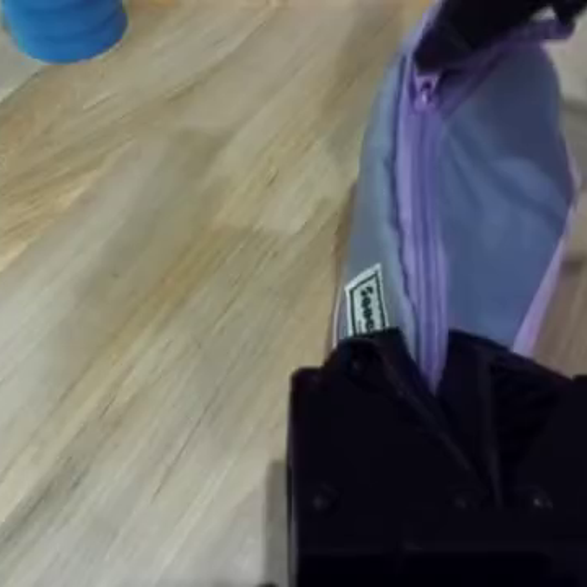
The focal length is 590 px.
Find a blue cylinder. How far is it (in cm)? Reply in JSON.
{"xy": [64, 25], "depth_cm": 35.8}
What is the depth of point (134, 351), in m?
0.28
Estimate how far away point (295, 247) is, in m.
0.31
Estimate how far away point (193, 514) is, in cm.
24.7
